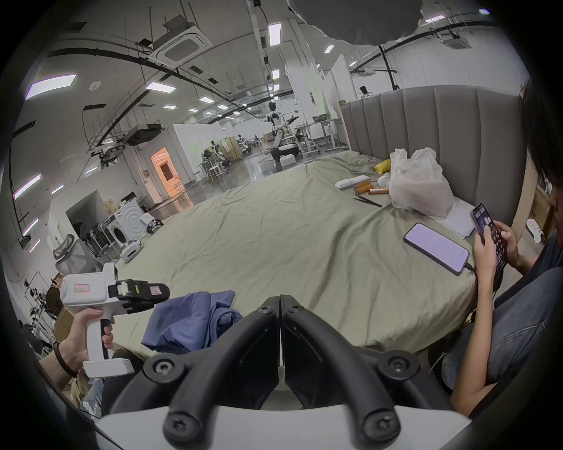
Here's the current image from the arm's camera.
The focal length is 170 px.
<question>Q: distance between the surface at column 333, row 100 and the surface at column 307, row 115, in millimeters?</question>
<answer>About 2307 millimeters.</answer>
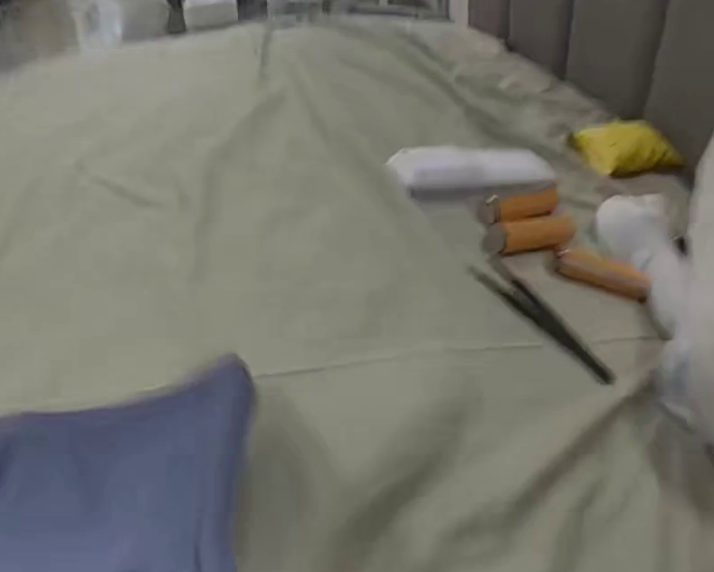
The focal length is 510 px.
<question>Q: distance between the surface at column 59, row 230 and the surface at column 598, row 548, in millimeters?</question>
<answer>About 410 millimeters.</answer>
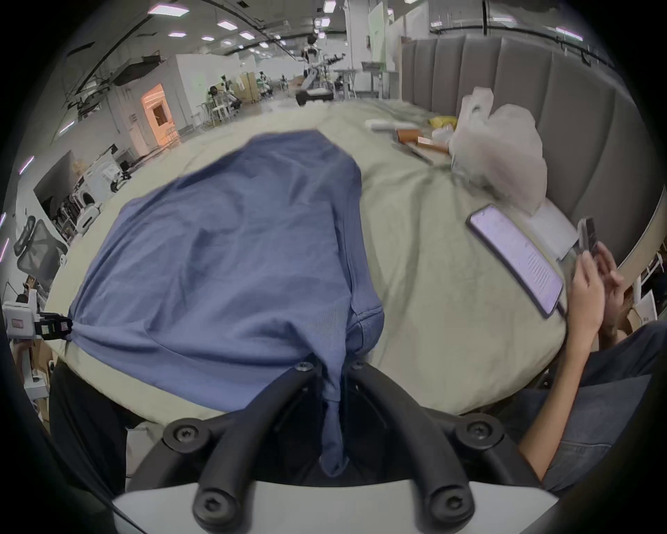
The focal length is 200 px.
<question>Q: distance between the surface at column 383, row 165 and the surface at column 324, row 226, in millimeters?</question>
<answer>About 185 millimeters.</answer>
